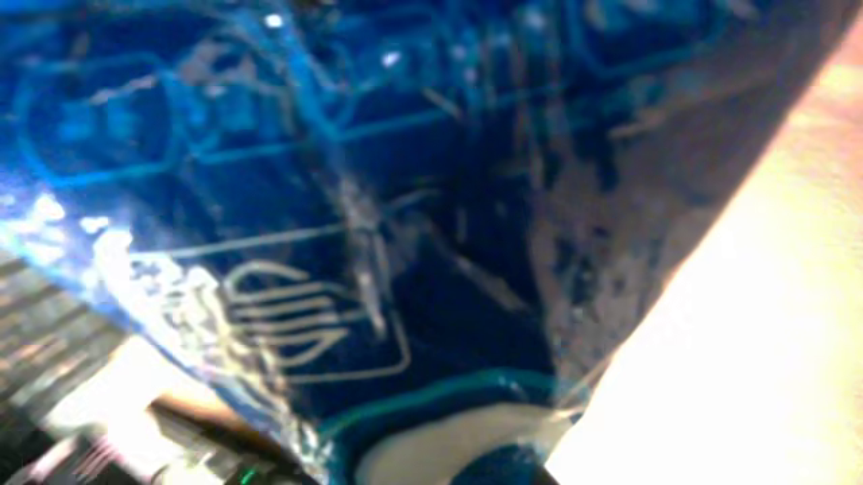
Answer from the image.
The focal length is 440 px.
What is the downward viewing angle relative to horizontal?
55°.
